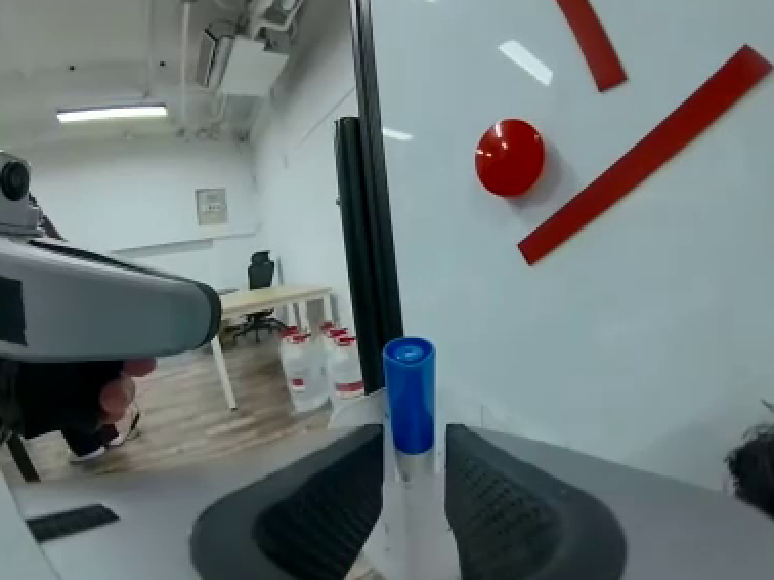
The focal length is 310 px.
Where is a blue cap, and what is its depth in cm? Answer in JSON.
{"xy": [408, 359], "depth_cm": 10.6}
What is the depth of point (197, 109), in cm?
332.5
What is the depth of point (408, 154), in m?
0.163
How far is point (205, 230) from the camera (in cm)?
401.2
